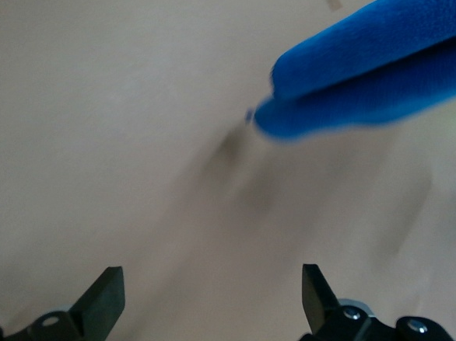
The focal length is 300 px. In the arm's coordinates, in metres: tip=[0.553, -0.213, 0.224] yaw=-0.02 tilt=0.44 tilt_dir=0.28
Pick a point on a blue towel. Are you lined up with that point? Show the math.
Blue towel: pixel (403, 55)
Spot straight below the gripper: (149, 215)
Error right in the picture: about 0.119 m
Error up in the picture: about 0.125 m
Picture right, in the arm's axes = (cos(yaw), sin(yaw)) = (cos(-0.02), sin(-0.02)) = (1.000, -0.020)
Picture up, in the arm's axes = (-sin(yaw), cos(yaw)) = (0.020, 1.000)
Move = error right * picture right + error up * picture up = 0.119 * (1.000, -0.020) + 0.125 * (0.020, 1.000) = (0.121, 0.123) m
Goal = tip + move = (0.553, -0.213) + (0.121, 0.123) = (0.674, -0.090) m
Distance to move = sqrt(0.121^2 + 0.123^2) = 0.173 m
Lined up (within 0.02 m)? 0.173 >= 0.02, so no
